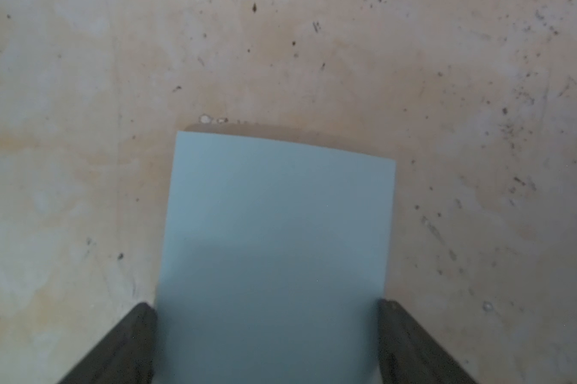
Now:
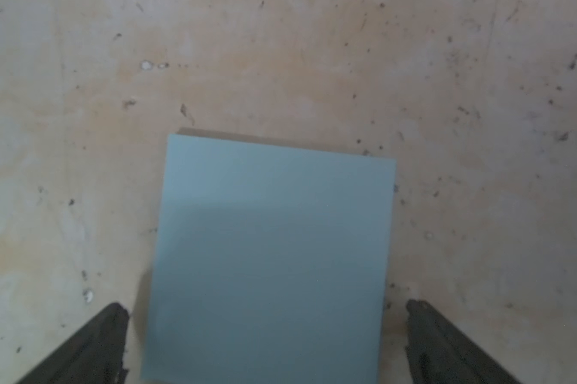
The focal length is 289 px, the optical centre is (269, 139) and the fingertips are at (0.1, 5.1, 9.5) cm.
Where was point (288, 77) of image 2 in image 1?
[347, 139]
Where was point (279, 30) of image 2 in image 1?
[339, 92]
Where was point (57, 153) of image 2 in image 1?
[109, 204]
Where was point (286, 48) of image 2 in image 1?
[346, 110]
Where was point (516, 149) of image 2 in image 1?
[571, 222]
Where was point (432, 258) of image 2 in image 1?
[491, 330]
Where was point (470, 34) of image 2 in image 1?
[524, 107]
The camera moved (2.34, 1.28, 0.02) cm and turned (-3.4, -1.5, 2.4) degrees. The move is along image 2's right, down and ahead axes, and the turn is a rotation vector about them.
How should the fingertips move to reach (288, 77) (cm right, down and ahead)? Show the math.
Same point in image 1: (347, 139)
Lens distortion: small
Corrected for the turn = (347, 139) rotated by (3.4, 1.5, -2.4) degrees = (355, 118)
Shift in x = 355 − 288 = 67 px
Pixels from centre = 355 − 269 = 86 px
Depth = (focal length × move right − pixels from centre × move ahead) ÷ shift = (289 × 2.34 − 86 × 0.02) ÷ 67 = (676.26 − 1.72) ÷ 67 = 674.54 ÷ 67 = 10.1 cm
Right of the camera ≈ 0.7 cm
Down from the camera ≈ -2.0 cm
From the fingertips = (right, down, depth) − fingertips = (0.7, -2.0, 10.1) − (0.1, 5.1, 9.5) = (0.6, -7.1, 0.6) cm
Would the fingertips close on that exact spot? no
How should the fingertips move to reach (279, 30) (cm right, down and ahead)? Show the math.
Same point in image 1: (339, 92)
Lens distortion: small
Corrected for the turn = (339, 92) rotated by (3.4, 1.5, -2.4) degrees = (346, 71)
Shift in x = 346 − 279 = 67 px
Pixels from centre = 346 − 269 = 77 px
Depth = (focal length × move right − pixels from centre × move ahead) ÷ shift = (289 × 2.34 − 77 × 0.02) ÷ 67 = (676.26 − 1.54) ÷ 67 = 674.72 ÷ 67 = 10.1 cm
Right of the camera ≈ 0.4 cm
Down from the camera ≈ -3.6 cm
From the fingertips = (right, down, depth) − fingertips = (0.4, -3.6, 10.1) − (0.1, 5.1, 9.5) = (0.3, -8.7, 0.6) cm
Would the fingertips close on that exact spot? no
